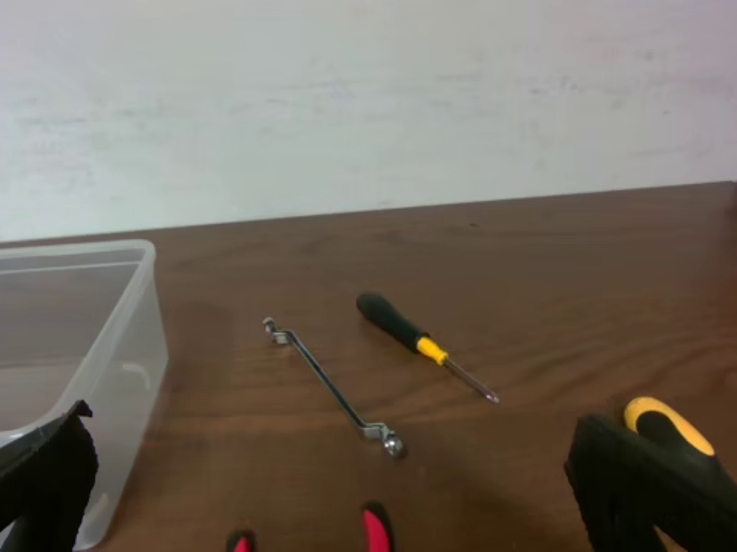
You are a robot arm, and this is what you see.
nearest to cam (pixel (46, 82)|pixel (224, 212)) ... pixel (46, 82)
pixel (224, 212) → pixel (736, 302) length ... 0.518m
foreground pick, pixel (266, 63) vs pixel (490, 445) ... pixel (490, 445)
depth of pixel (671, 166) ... 0.660m
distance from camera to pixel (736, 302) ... 0.440m
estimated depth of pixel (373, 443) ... 0.313m
